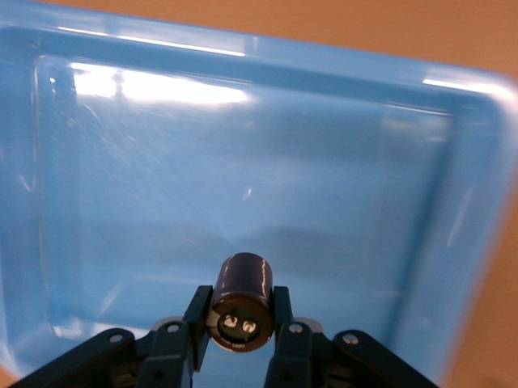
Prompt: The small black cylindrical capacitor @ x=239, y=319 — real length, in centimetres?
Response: 5.0 cm.

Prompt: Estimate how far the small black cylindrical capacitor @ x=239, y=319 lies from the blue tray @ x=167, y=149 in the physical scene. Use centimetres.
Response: 12.9 cm.

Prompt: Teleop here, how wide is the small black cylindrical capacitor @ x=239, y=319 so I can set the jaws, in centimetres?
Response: 2.5 cm.

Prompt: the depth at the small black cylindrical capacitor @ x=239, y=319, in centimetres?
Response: 13.5 cm.

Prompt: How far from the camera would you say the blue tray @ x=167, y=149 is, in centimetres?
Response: 21.4 cm.

